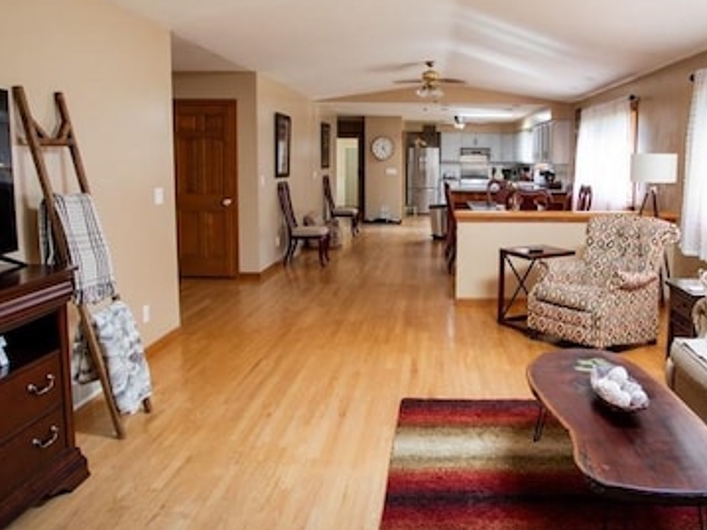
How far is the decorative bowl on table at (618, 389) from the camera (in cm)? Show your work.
Opposite edges: (592, 362), (638, 411)
Physical size ≈ 26.1 cm
Size in the image = √((638 - 592)² + (411 - 362)²) = 67 px
Focal length ≈ 590 px
Distance = focal length · physical size / size in the image = 590 · 26.1 / 67 = 229.8 cm
